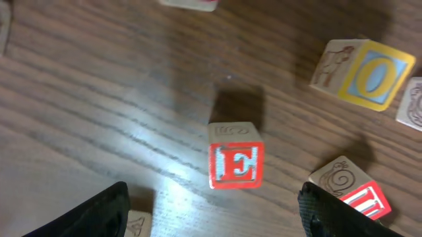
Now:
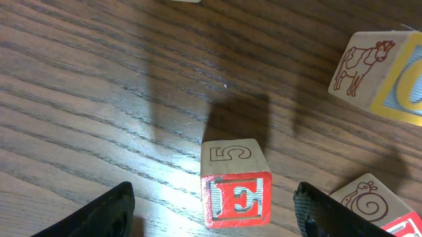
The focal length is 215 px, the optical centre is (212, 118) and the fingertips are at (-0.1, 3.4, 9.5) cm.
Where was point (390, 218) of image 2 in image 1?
[356, 186]
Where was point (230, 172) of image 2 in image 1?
[232, 141]
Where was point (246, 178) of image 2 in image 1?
[245, 146]
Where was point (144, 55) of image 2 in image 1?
[167, 50]
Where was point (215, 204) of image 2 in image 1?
[219, 168]
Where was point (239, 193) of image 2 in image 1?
[238, 160]
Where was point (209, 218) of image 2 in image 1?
[213, 181]
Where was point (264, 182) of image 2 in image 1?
[258, 151]
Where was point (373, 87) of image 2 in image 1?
[340, 80]
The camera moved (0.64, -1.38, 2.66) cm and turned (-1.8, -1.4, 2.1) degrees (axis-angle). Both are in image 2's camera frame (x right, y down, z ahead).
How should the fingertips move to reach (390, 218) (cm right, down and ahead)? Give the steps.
Same point in image 1: (356, 186)
Lens distortion: small
Without the rotation = (356, 186) rotated by (1.8, 1.4, -2.1) degrees = (365, 174)
Disparity in y = 174 - 218 = -44 px
Pixels from centre = 174 - 118 = 56 px
Depth = (focal length * move down - pixels from centre * move ahead) / disparity = (215 * (-1.38) - 56 * 2.66) / (-44) = (-296.7 - 148.96) / (-44) = -445.66 / (-44) = 10.1 cm
Right of the camera = (x - centre x) * depth / focal length = (390 - 212) * 10.1 / 215 = 8.4 cm
Down from the camera = (y - centre y) * depth / focal length = (218 - 118) * 10.1 / 215 = 4.7 cm
Offset = (right, down, depth) - fingertips = (8.4, 4.7, 10.1) - (-0.1, 3.4, 9.5) = (8.5, 1.3, 0.6) cm
Would the fingertips close on that exact spot? no
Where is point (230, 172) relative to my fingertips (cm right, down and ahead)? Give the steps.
Same point in image 1: (232, 141)
Lens distortion: small
Without the rotation = (232, 141) rotated by (1.8, 1.4, -2.1) degrees = (238, 133)
Disparity in y = 133 - 172 = -39 px
Pixels from centre = 133 - 118 = 15 px
Depth = (focal length * move down - pixels from centre * move ahead) / disparity = (215 * (-1.38) - 15 * 2.66) / (-39) = (-296.7 - 39.9) / (-39) = -336.6 / (-39) = 8.6 cm
Right of the camera = (x - centre x) * depth / focal length = (230 - 212) * 8.6 / 215 = 0.7 cm
Down from the camera = (y - centre y) * depth / focal length = (172 - 118) * 8.6 / 215 = 2.2 cm
Offset = (right, down, depth) - fingertips = (0.7, 2.2, 8.6) - (-0.1, 3.4, 9.5) = (0.8, -1.2, -0.9) cm
Would the fingertips close on that exact spot? maybe
